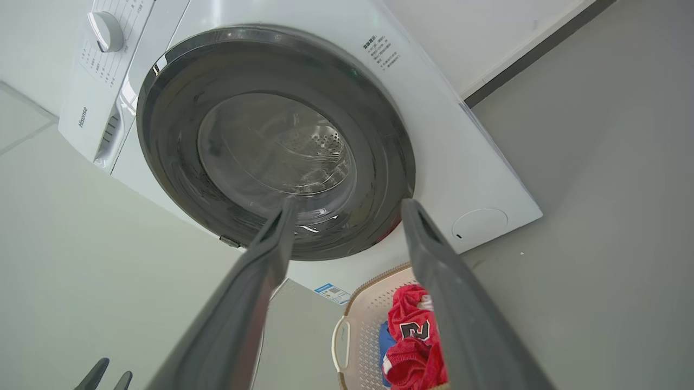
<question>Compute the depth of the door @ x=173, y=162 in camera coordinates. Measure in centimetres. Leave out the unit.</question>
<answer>48.9</answer>
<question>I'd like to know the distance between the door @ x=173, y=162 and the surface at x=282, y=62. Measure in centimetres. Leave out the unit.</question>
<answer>29.8</answer>
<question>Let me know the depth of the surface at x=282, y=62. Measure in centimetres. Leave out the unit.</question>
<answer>34.4</answer>
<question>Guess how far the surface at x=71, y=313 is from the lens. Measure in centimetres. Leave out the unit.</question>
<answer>91.1</answer>
